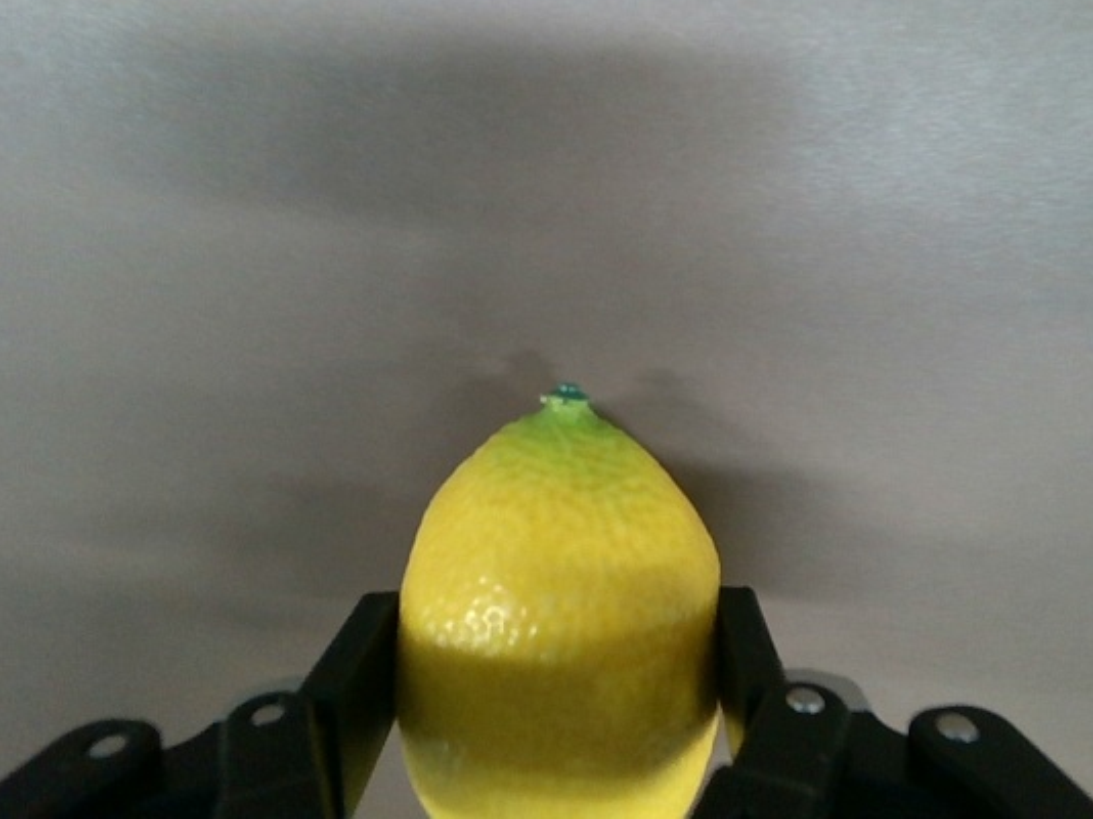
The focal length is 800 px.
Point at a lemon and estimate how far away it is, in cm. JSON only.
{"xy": [561, 582], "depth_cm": 12.5}
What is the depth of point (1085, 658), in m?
0.17
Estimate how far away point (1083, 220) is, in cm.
15.1
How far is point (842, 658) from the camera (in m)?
0.18
